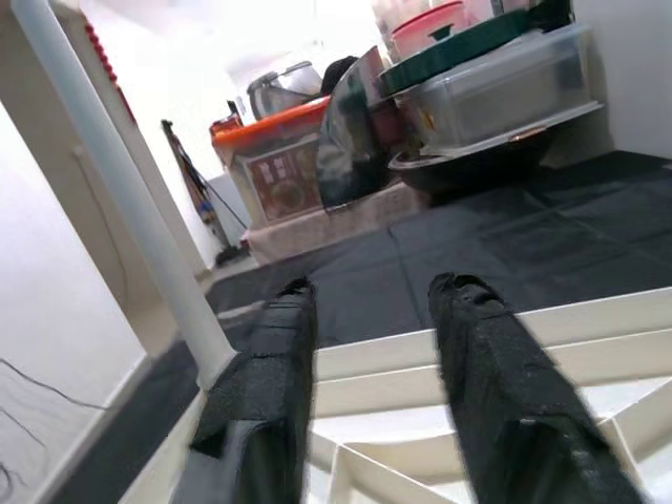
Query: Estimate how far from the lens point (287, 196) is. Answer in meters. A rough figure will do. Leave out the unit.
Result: 1.17
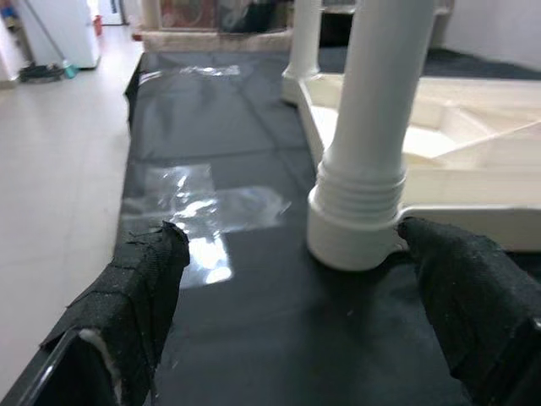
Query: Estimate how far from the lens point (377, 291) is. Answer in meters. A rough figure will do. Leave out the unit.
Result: 0.19
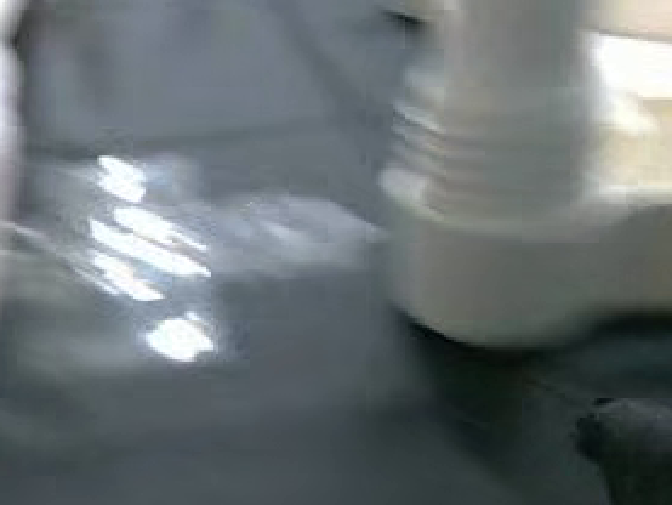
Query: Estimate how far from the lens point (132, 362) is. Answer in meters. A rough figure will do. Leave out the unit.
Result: 0.25
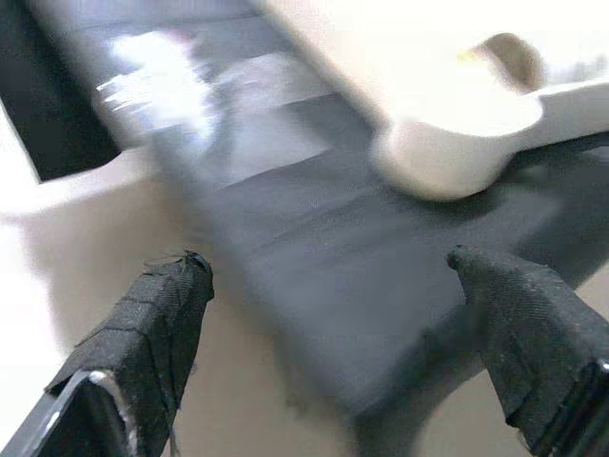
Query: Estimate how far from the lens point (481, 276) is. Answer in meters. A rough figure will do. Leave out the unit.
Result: 0.09
